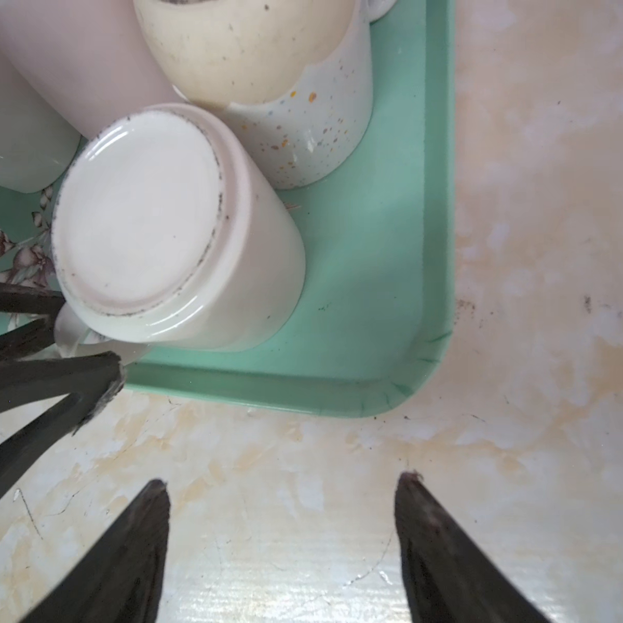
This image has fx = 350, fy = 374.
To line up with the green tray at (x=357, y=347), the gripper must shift right.
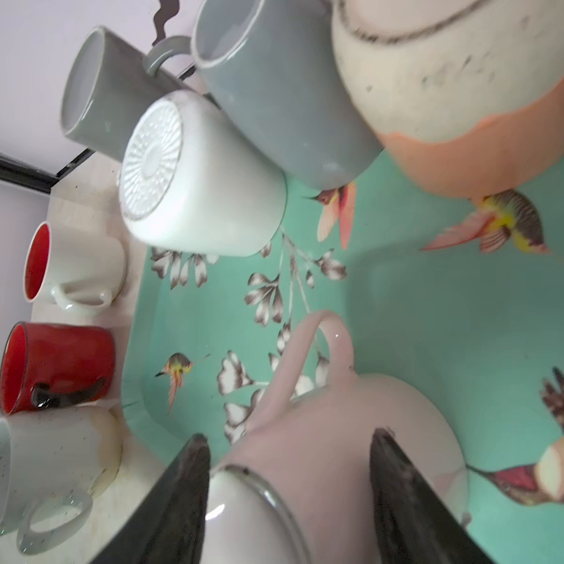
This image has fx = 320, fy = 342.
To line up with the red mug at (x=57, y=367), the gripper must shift left.
